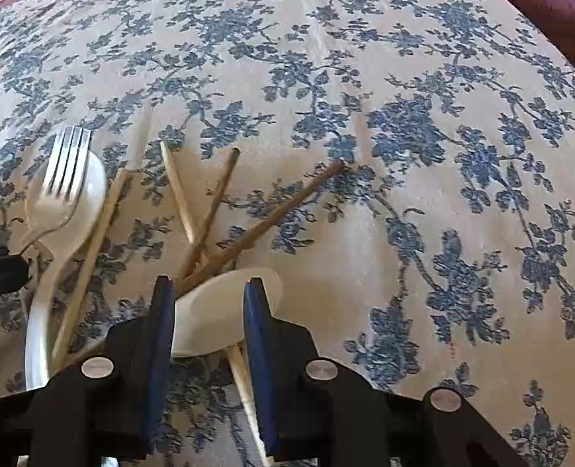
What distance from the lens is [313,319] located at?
0.568 feet

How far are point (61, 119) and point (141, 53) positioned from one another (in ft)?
0.331

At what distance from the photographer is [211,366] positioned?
0.529ft

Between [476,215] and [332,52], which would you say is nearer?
[476,215]

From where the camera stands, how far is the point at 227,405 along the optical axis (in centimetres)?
15.2

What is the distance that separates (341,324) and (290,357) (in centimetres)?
8.3

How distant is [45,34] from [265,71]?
32.2 cm

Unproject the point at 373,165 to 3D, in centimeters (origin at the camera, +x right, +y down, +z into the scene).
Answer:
(4.9, -3.7, 22.5)

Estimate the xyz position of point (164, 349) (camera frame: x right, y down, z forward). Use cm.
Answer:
(-2.7, 2.7, 8.9)

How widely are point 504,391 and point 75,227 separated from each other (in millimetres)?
232

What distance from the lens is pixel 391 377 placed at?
15.5cm

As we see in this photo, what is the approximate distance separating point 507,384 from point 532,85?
0.236 meters

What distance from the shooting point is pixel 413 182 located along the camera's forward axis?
0.709ft

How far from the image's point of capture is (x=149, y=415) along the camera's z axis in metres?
0.069

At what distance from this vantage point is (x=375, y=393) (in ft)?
0.263

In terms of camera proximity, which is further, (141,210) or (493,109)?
(493,109)

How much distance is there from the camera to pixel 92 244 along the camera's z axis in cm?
19.9

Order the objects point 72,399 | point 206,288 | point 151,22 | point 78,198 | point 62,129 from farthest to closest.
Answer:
point 151,22 → point 62,129 → point 78,198 → point 206,288 → point 72,399

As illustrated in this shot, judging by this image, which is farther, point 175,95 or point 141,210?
point 175,95

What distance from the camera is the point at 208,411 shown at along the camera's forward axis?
15.0cm

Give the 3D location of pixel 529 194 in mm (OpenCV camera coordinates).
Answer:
(142, -18, 206)

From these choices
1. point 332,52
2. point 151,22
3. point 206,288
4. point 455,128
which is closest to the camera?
point 206,288

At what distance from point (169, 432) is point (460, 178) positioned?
19.3 cm
